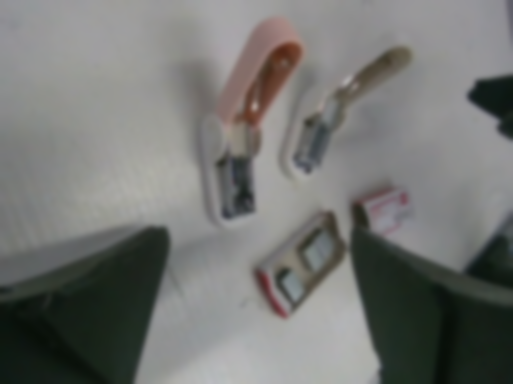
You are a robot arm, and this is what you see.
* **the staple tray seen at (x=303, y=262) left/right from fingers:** 32mm right
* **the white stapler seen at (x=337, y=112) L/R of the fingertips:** right
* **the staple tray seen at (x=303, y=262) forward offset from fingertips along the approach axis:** 23mm
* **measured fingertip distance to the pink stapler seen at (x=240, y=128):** 60mm
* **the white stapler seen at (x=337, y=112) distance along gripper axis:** 103mm
